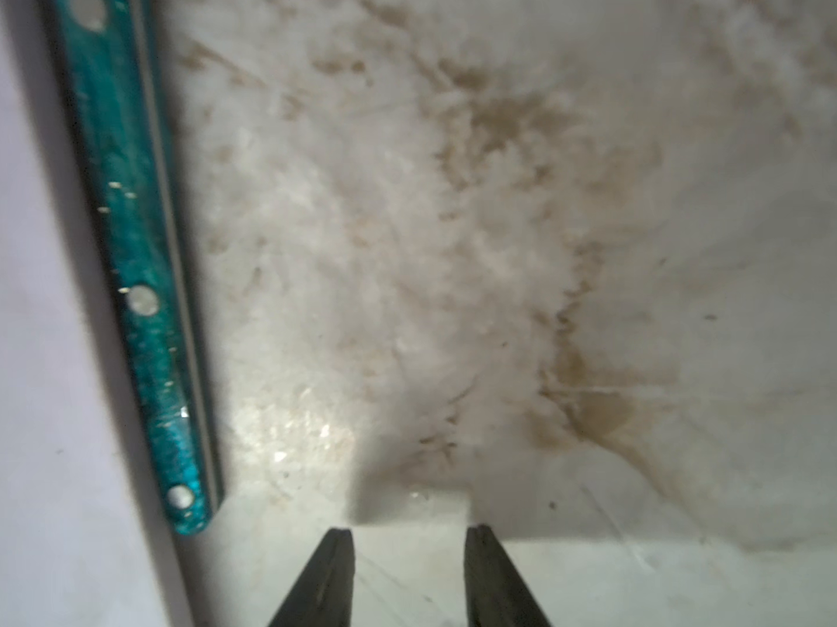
Relative to the gripper's current aim, how far over and up or down is the teal handle at 101,3?
Answer: To point right at the teal handle at 101,3, I need to shift 5.2 cm left and 10.3 cm up.
How far should I advance the hand so its fingertips are level with the teal handle at 101,3?
Answer: Moving straight along its axis, the tool tip reaches the level of the teal handle at 101,3 after 1.8 cm.
